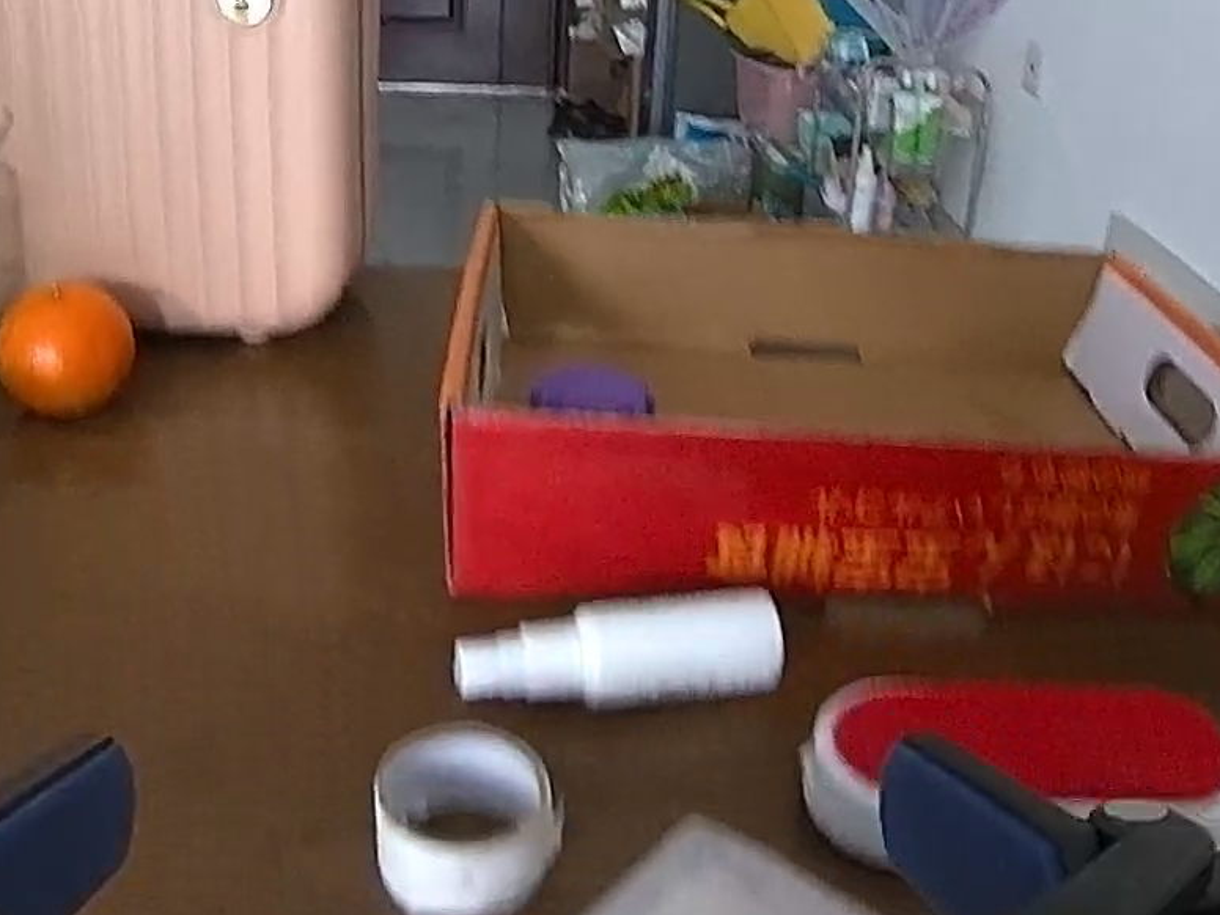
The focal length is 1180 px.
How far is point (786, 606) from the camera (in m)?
0.390
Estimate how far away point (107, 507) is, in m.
0.437
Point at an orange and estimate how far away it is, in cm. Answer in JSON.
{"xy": [66, 334], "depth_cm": 48.0}
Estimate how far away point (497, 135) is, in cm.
410.4
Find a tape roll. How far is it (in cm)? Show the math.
Location: (478, 772)
Edges: (374, 829), (560, 818)
Size in pixels = √((560 − 374)² + (829 − 818)²) = 186 px
Real size ≈ 4.5 cm
Depth = focal length × real size ÷ size in pixels = 1180 × 4.5 ÷ 186 = 28.5 cm
